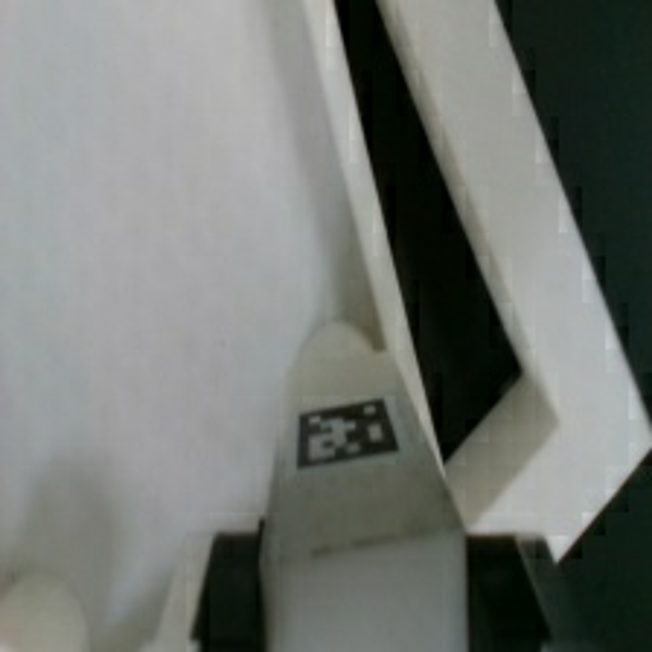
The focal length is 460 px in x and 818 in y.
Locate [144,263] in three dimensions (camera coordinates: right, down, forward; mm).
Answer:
(-63, -11, 156)

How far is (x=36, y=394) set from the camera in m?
0.163

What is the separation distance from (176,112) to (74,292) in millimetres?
50

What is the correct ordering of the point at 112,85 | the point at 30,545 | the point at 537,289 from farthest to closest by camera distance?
the point at 30,545 > the point at 112,85 > the point at 537,289

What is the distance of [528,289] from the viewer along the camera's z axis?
5.04 inches

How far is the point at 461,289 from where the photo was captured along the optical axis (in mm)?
154

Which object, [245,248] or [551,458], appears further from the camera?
[245,248]

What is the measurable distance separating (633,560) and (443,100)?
121 mm

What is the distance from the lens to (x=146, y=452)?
0.538 feet

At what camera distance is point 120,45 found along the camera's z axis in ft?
0.483

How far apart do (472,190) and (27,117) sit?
141 millimetres

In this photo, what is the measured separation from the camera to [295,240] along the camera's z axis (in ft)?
0.501

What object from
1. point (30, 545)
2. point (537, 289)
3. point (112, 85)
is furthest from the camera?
point (30, 545)

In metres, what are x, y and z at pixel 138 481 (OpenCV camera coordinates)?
(-0.069, 0.032, 0.165)

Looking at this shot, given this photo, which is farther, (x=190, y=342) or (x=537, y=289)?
(x=190, y=342)

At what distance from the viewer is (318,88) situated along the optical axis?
0.147 meters

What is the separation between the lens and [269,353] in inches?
6.07

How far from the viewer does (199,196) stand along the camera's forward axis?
15.3 centimetres

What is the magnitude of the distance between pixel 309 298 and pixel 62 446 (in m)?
0.096

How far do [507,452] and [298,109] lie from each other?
0.296 feet

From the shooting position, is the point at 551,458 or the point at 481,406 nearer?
the point at 551,458

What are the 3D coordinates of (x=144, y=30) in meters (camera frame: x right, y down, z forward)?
(-0.059, -0.052, 0.147)
